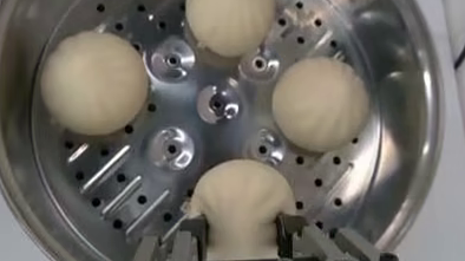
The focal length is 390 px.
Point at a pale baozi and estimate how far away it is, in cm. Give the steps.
Pixel: (95, 79)
Endpoints: (57, 119), (130, 46)
Span in the image = √((130 - 57)² + (119 - 46)²) = 103 px
True span ≈ 7.3 cm
Distance = focal length · true span / span in the image = 390 · 7.3 / 103 = 27.6 cm
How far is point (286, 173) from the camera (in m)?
0.307
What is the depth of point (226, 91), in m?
0.314
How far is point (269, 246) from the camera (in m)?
0.228
